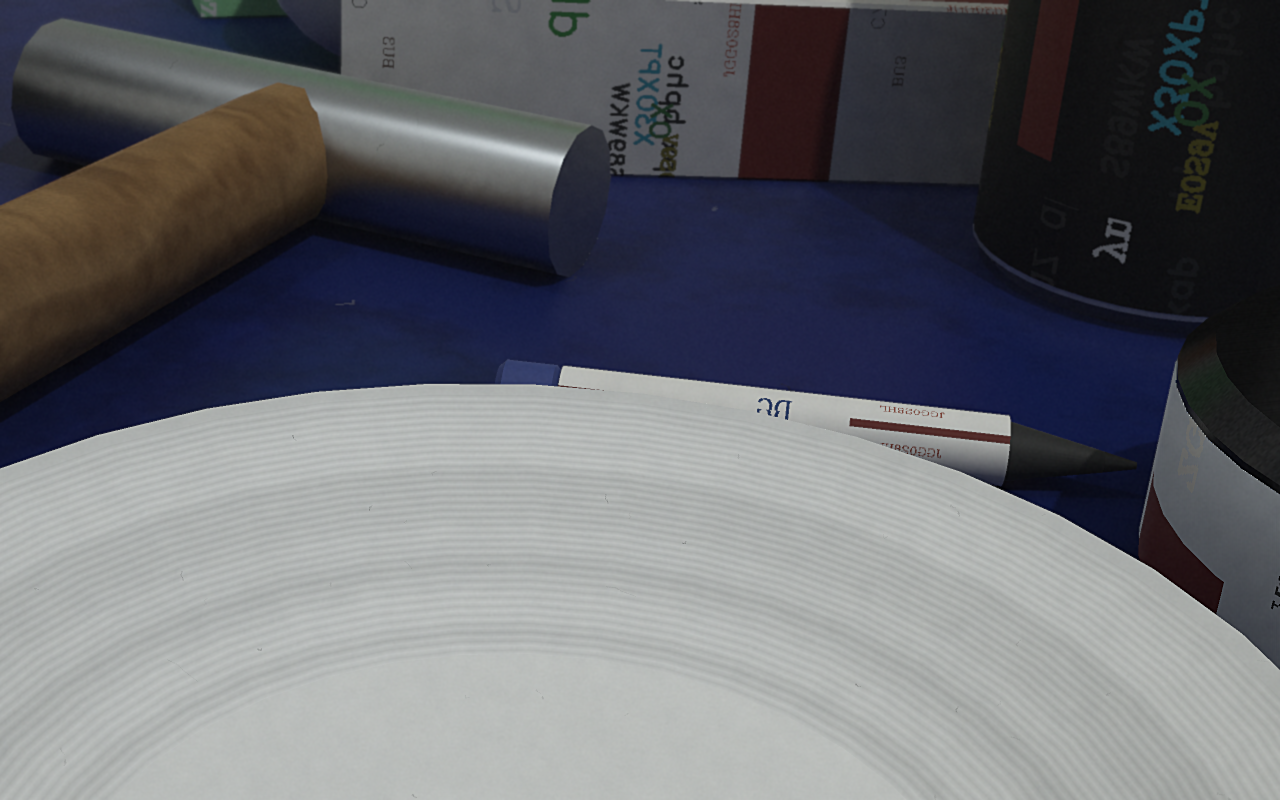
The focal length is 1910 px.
what depth is the hammer at (253, 179) at
In mm, please. Number only. -> 315
Is the spot at pixel (1115, 53) more distant from the camera than 760 millimeters? Answer yes or no. -> no
What's the distance between the hammer at (253, 179) and the spot at pixel (335, 58), in mm? Number only. -> 135
As seen in the photo, which lies farther from the camera: the spot at pixel (158, 524) or the spot at pixel (335, 58)? -> spot at pixel (335, 58)
